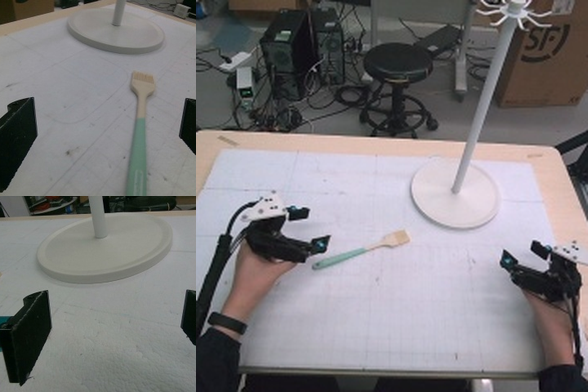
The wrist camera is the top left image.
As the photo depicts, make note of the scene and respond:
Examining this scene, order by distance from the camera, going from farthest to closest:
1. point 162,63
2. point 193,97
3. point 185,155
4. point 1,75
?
1. point 162,63
2. point 193,97
3. point 1,75
4. point 185,155

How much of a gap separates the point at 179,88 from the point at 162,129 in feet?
0.310

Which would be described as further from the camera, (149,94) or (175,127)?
(149,94)

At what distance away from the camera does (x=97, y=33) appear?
0.341 meters

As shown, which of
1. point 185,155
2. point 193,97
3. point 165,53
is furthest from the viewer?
point 165,53

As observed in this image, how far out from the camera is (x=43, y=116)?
0.189 m

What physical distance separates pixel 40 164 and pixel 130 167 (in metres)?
0.079

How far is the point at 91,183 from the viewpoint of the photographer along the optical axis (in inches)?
5.72

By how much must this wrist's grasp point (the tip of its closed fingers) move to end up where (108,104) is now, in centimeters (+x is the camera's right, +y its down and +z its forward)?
(0.7, 0.0, 10.5)

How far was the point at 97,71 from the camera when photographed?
0.268 m

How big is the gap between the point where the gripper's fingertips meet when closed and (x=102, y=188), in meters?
0.072

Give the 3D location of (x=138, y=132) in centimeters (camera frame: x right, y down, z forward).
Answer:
(4.3, 3.6, 19.0)

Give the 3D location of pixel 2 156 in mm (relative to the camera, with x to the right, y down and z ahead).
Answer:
(-36, 22, 66)

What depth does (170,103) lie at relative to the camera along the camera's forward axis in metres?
0.238

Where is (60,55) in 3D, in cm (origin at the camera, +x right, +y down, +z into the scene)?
(-6.2, -6.9, 28.7)

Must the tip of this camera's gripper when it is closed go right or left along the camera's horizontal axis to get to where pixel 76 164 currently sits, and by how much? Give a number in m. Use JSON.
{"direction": "left", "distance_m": 0.024}

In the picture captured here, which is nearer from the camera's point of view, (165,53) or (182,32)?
(165,53)

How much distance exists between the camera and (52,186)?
138 millimetres

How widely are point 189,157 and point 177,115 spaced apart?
0.057m

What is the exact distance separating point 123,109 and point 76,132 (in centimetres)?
6.7

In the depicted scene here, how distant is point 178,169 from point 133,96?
10.2 centimetres

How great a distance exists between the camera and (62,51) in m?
0.298

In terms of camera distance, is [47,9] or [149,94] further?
[47,9]

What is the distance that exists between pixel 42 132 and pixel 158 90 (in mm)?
169

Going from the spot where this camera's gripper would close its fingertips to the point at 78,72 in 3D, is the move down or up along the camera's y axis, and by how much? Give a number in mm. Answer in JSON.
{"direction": "up", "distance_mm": 45}

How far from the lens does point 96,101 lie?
0.219m

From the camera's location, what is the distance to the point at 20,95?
20.8 cm
